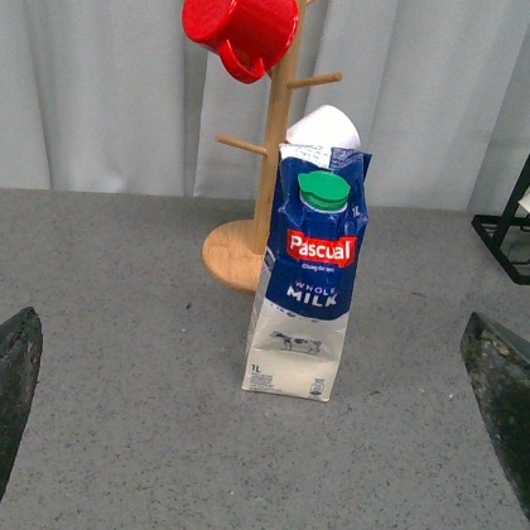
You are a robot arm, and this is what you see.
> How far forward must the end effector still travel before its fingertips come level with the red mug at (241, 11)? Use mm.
327 millimetres
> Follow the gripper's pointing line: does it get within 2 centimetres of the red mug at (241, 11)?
no
